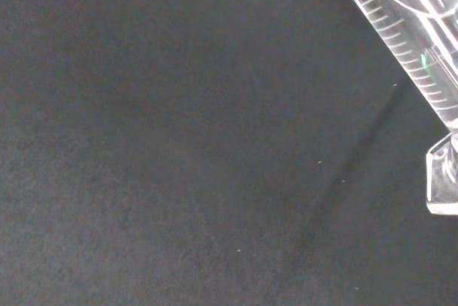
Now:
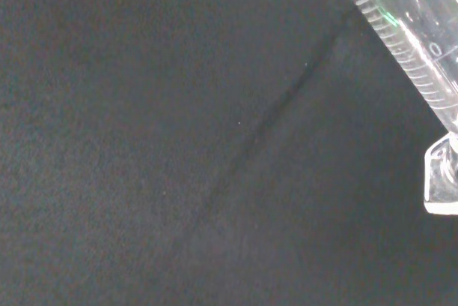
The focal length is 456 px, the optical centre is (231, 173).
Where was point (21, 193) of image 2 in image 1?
[84, 257]
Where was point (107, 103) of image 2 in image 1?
[168, 152]
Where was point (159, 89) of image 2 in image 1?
[222, 132]
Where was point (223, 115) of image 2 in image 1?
[298, 155]
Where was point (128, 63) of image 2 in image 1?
[187, 108]
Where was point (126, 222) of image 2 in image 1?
[197, 287]
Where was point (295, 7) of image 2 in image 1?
[370, 24]
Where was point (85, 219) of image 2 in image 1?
[152, 285]
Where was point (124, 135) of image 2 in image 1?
[188, 186]
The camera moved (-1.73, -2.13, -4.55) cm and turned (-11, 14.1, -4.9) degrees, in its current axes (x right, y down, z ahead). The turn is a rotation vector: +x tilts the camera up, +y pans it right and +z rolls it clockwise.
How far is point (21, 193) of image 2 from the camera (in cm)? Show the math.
Match in image 1: (84, 257)
Lens distortion: small
With the camera's turn undone = (84, 257) rotated by (11, -14.1, 4.9) degrees = (-54, 154)
Shift in x = -54 - 21 = -75 px
Pixels from centre = -54 - 231 = -285 px
Depth = (focal length * move right - pixels from centre * move ahead) / shift = (456 * (-1.73) - (-285) * (-4.55)) / (-75) = (-788.88 - 1296.75) / (-75) = -2085.63 / (-75) = 27.8 cm
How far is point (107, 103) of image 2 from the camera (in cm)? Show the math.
Match in image 1: (168, 152)
Lens distortion: small
With the camera's turn undone = (168, 152) rotated by (11, -14.1, 4.9) degrees = (49, 46)
Shift in x = 49 - 107 = -58 px
Pixels from centre = 49 - 231 = -182 px
Depth = (focal length * move right - pixels from centre * move ahead) / shift = (456 * (-1.73) - (-182) * (-4.55)) / (-58) = (-788.88 - 828.1) / (-58) = -1616.98 / (-58) = 27.9 cm
